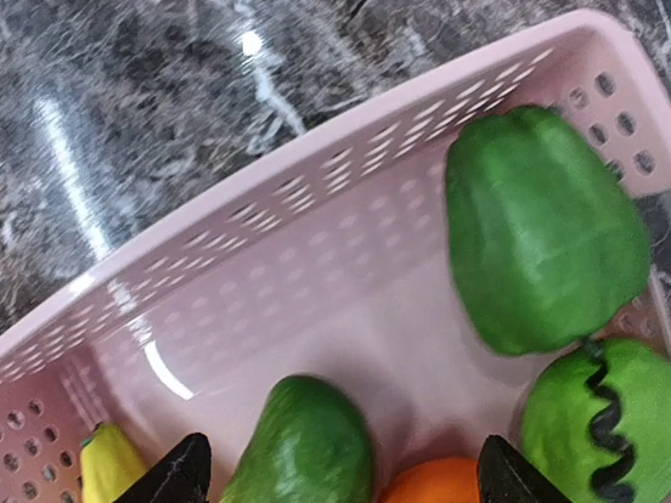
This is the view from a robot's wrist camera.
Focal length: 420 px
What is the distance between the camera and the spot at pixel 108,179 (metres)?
0.178

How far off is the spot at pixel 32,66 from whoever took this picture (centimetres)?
17.5

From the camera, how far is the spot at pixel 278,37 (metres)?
0.177

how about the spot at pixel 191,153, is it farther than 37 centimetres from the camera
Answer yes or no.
no

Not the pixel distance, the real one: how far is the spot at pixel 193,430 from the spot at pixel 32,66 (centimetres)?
21.5

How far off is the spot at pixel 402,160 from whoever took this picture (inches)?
6.9

